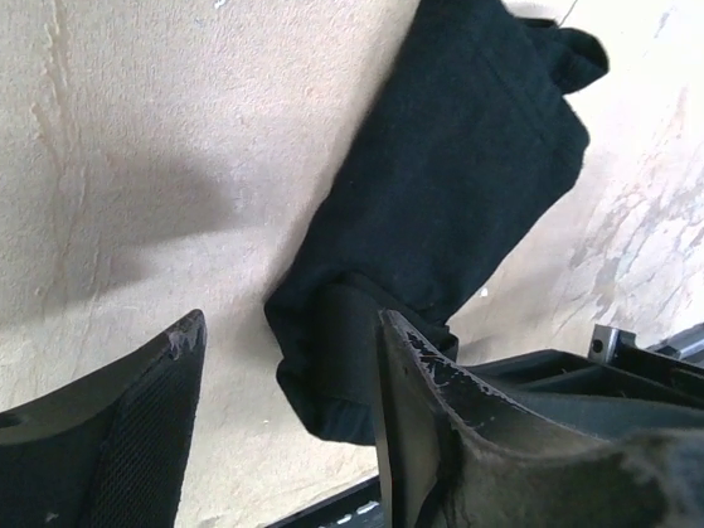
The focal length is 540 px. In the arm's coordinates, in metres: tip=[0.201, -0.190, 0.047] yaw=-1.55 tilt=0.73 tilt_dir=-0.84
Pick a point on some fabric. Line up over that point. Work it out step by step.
Fabric: at (461, 165)
Spot straight below the gripper: (234, 268)
Error right in the picture ≈ 0.092 m
Error up in the picture ≈ 0.023 m
Picture right, in the arm's axes = (cos(yaw), sin(yaw)) = (cos(-1.55), sin(-1.55)) = (0.021, -1.000)
Picture up, in the arm's axes = (-sin(yaw), cos(yaw)) = (1.000, 0.021)
Move = error right × picture right + error up × picture up = 0.092 × (0.021, -1.000) + 0.023 × (1.000, 0.021) = (0.025, -0.092) m
Goal = tip + move = (0.201, -0.190) + (0.025, -0.092) = (0.226, -0.282) m
Distance to move = √(0.025² + (-0.092)²) = 0.095 m
Already lined up (within 0.02 m)? 0.095 ≥ 0.02, so no
